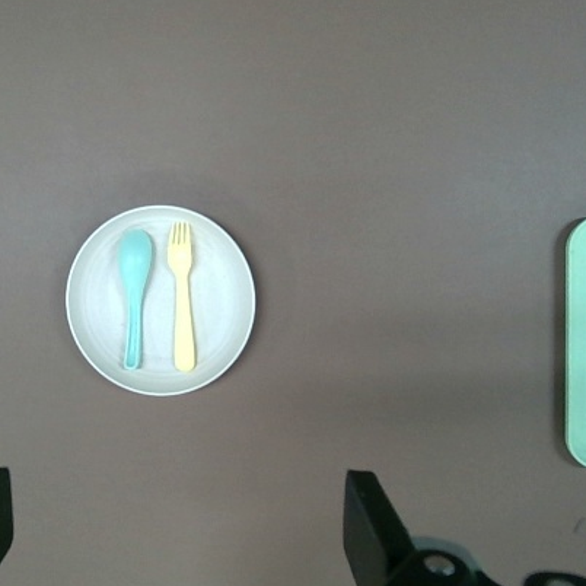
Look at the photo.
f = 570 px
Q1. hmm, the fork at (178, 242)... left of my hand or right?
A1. Left.

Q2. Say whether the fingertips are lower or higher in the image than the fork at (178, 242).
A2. Lower.

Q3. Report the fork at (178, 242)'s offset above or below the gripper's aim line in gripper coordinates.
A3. 77mm up.

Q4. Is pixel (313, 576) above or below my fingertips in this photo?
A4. Below.

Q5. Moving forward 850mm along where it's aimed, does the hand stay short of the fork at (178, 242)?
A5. Nope.

